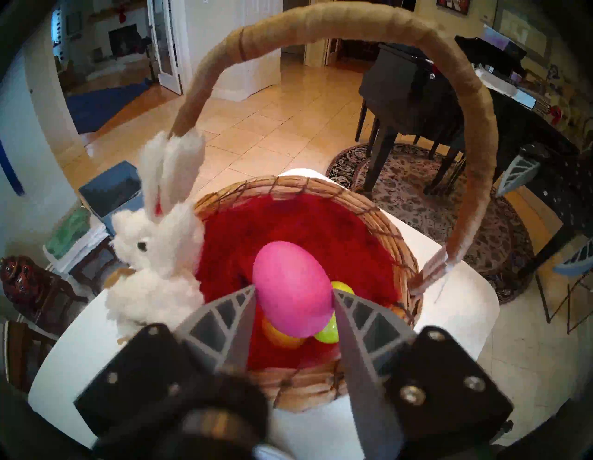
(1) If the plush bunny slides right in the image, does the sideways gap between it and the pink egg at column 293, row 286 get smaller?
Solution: yes
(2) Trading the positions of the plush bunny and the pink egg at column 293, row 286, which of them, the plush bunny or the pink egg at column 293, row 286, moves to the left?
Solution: the pink egg
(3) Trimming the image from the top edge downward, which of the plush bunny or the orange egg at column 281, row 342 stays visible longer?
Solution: the orange egg
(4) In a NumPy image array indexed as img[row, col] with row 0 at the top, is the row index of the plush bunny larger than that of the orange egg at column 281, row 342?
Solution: no
